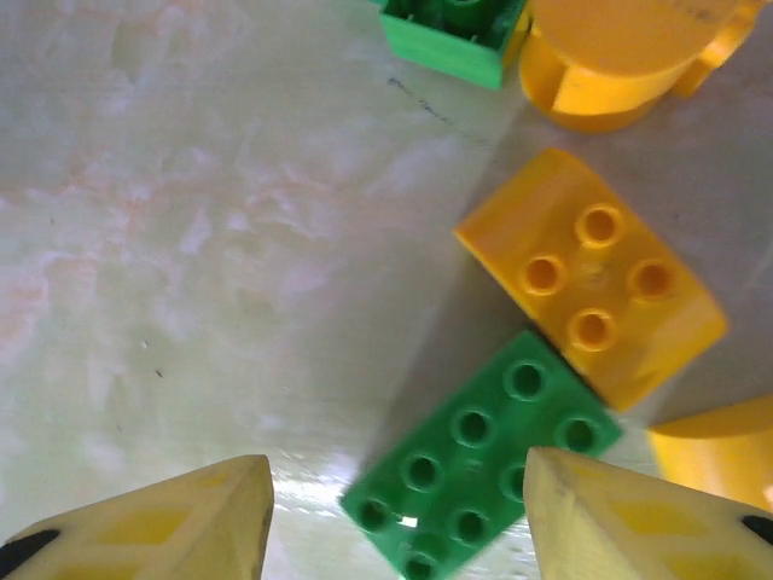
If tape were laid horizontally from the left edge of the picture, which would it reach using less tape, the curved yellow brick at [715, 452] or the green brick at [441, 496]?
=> the green brick
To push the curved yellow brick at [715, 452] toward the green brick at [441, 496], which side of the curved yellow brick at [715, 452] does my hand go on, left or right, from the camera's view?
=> right
